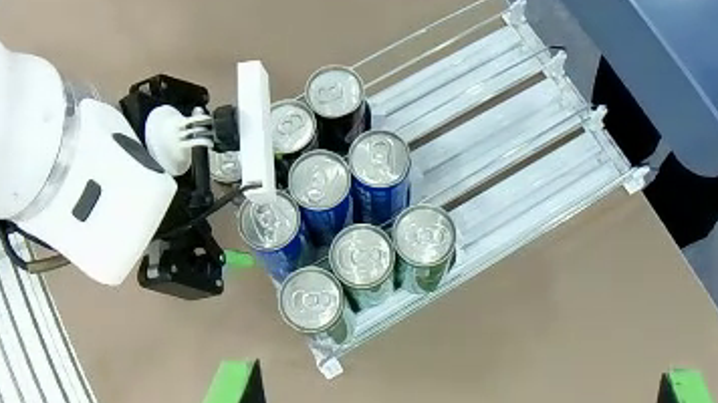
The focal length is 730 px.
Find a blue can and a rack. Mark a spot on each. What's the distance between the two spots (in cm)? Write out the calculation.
Blue can: pixel (380, 154), depth ~ 59.7 cm
Rack: pixel (515, 152), depth ~ 75.0 cm
Offset across the image ~ 12.6 cm
Depth offset = 75.0 - 59.7 = 15.3 cm
Distance = sqrt(offset across the image**2 + depth offset**2) = sqrt(12.6**2 + 15.3**2) = 19.8 cm
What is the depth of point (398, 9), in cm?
80.3
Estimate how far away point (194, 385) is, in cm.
66.1
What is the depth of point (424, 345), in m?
0.69
